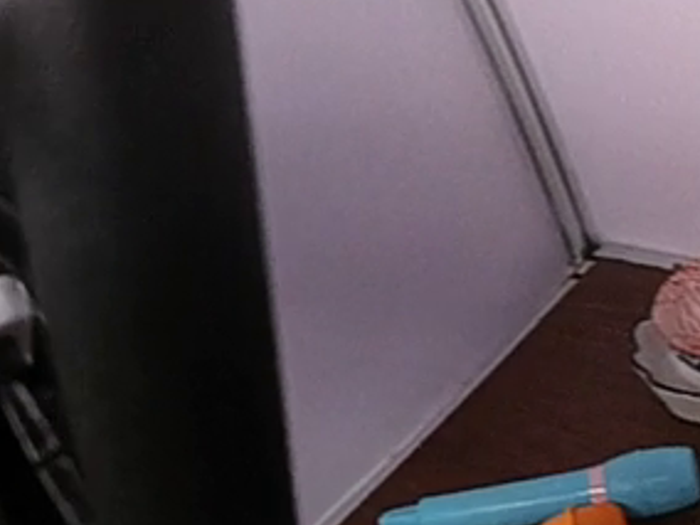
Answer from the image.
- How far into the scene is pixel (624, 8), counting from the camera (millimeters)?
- Roughly 631 mm
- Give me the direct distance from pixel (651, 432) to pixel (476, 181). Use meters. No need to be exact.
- Roughly 0.29 m
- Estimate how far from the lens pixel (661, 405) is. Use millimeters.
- Roughly 602 mm
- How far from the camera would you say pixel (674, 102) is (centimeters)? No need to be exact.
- Roughly 65 cm
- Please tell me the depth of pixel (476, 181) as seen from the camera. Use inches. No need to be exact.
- Roughly 30 in
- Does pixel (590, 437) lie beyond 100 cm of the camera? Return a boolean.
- False
